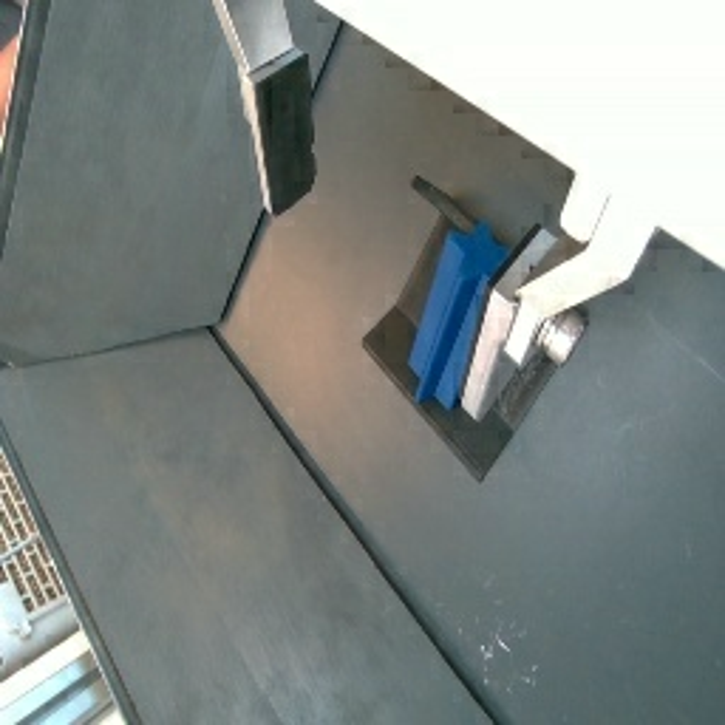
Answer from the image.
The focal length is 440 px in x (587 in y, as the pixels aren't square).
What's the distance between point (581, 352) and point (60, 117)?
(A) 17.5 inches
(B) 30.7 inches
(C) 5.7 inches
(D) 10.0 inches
A
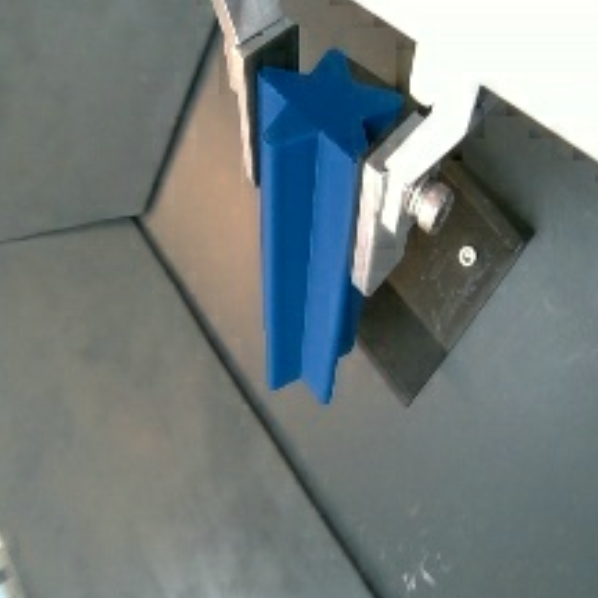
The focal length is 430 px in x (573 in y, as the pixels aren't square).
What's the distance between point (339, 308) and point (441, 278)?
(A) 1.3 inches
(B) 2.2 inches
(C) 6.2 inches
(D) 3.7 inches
C
